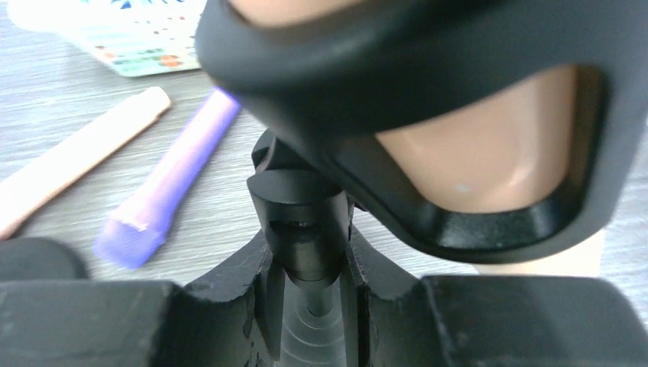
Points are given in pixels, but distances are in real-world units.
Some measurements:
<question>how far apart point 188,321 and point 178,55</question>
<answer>About 0.372 meters.</answer>
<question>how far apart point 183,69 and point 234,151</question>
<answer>About 0.126 meters.</answer>
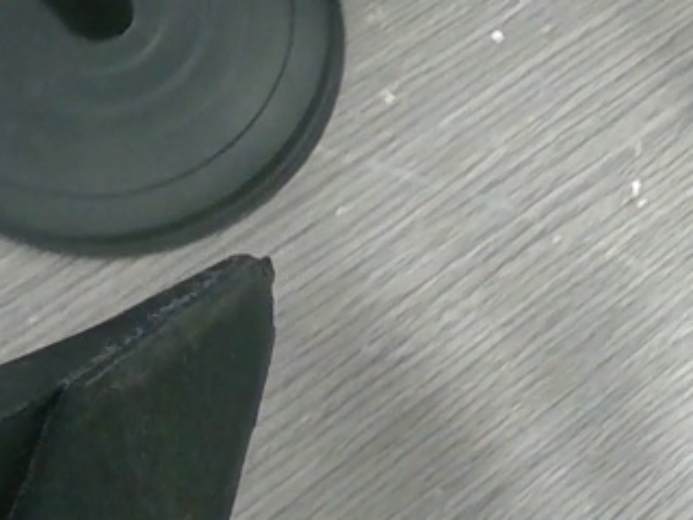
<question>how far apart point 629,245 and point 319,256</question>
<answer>About 0.081 meters.</answer>
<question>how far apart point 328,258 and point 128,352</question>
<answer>About 0.139 meters.</answer>
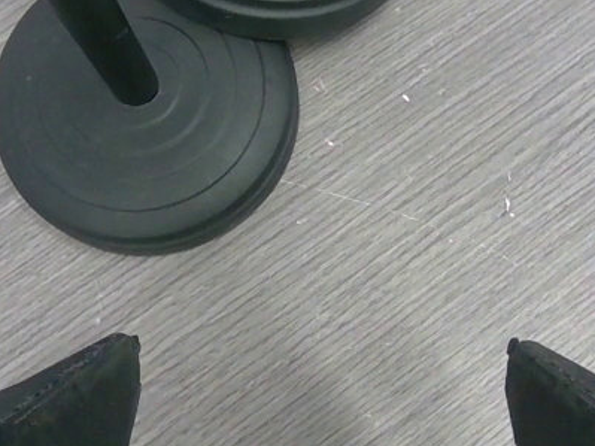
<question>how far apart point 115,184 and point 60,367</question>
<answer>About 0.115 meters.</answer>
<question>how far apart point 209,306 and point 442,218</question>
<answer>About 0.092 meters.</answer>
